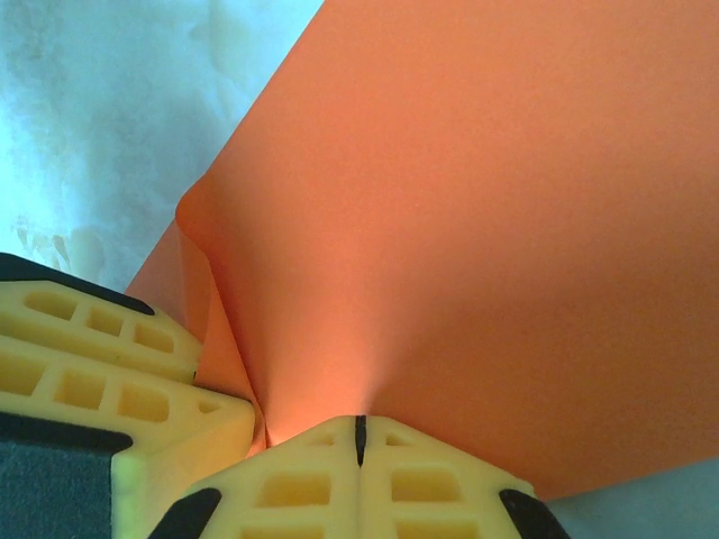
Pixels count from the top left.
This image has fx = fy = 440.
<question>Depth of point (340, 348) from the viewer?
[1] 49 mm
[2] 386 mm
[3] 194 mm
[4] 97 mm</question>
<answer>[4] 97 mm</answer>
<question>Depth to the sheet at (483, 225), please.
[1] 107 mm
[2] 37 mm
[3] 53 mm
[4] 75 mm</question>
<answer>[4] 75 mm</answer>
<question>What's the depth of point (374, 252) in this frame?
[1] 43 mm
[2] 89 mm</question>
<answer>[2] 89 mm</answer>
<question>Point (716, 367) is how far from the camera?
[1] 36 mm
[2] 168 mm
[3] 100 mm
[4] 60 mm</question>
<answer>[4] 60 mm</answer>
